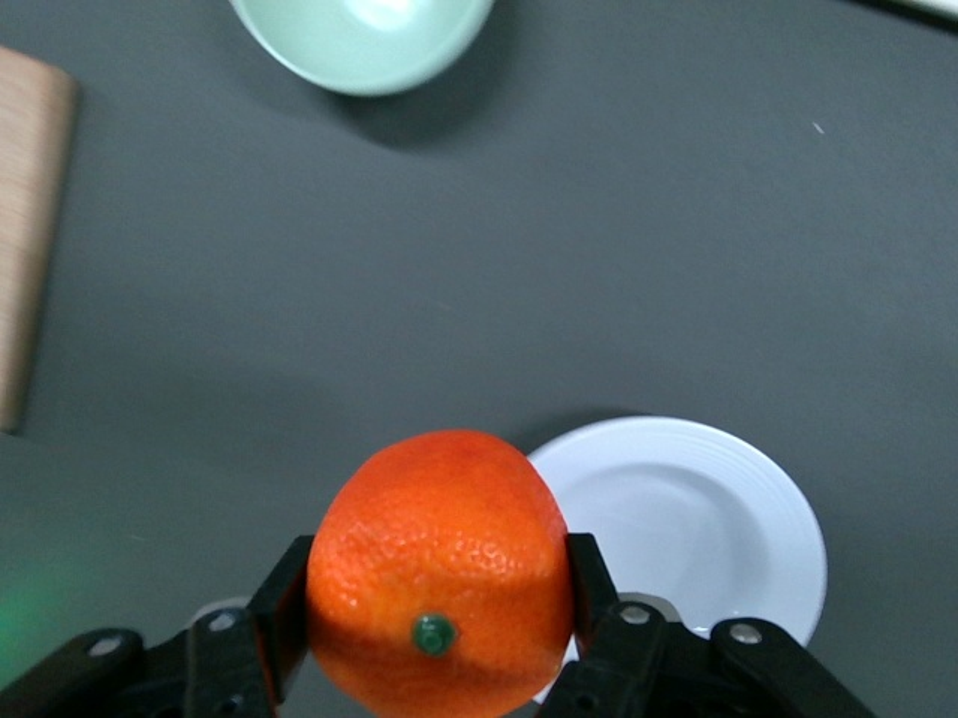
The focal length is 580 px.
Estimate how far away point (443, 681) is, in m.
0.120
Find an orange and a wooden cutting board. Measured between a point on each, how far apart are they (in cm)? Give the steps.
Orange: at (440, 590), depth ≈ 12.0 cm
Wooden cutting board: at (38, 93), depth ≈ 33.8 cm
Gap across the image ≈ 32.5 cm
Depth gap = 33.8 − 12.0 = 21.8 cm
Total distance = √(gap across the image² + depth gap²) = √(32.5² + 21.8²) = 39.1 cm
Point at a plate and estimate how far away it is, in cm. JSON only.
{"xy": [699, 522], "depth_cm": 37.6}
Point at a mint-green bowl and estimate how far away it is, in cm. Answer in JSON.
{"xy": [351, 45], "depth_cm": 32.0}
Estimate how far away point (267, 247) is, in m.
0.362
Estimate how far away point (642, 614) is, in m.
0.112
